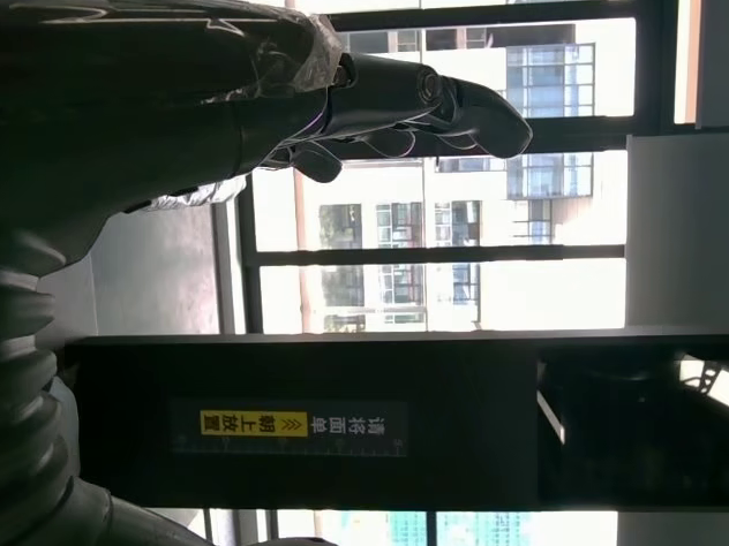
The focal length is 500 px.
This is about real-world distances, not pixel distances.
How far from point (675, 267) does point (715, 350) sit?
2.11 metres

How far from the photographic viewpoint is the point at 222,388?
0.41m

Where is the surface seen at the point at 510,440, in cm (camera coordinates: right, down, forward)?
(11.4, 13.1, 38.2)

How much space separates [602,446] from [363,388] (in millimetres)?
190

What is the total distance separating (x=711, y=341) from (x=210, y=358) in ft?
1.28

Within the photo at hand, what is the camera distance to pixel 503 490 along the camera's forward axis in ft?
1.26

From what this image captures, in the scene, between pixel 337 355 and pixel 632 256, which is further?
pixel 632 256

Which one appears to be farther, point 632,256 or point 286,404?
point 632,256

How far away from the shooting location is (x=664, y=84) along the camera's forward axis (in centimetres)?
222.2

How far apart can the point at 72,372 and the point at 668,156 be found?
7.932 ft

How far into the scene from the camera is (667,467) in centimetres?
36.6

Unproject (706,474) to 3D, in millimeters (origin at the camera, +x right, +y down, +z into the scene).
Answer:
(261, 153, 361)

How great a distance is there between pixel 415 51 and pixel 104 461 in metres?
2.54

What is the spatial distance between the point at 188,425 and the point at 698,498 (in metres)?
0.41

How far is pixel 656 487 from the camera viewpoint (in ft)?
1.20

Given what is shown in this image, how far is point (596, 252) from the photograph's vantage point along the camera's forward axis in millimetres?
2449

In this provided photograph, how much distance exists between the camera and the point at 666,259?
2.15 metres

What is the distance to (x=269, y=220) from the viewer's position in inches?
110.81

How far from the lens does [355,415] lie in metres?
0.40

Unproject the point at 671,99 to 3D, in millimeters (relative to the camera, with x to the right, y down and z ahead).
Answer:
(1423, -805, 2218)
